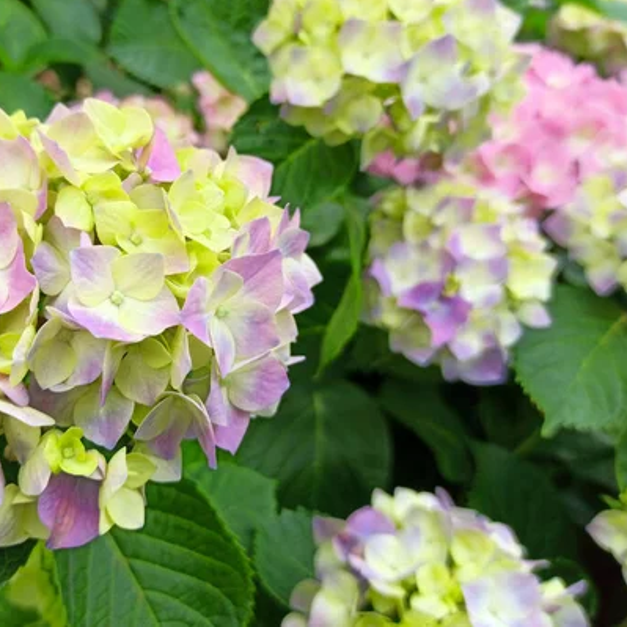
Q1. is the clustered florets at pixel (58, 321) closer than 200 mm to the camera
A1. No.

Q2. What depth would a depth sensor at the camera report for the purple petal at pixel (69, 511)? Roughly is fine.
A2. 408 mm.

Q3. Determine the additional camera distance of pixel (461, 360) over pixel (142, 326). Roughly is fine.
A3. 214 mm.

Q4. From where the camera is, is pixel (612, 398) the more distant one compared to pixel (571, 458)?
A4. No.

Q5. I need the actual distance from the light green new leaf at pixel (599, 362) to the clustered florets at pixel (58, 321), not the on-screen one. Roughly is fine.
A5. 302 mm.

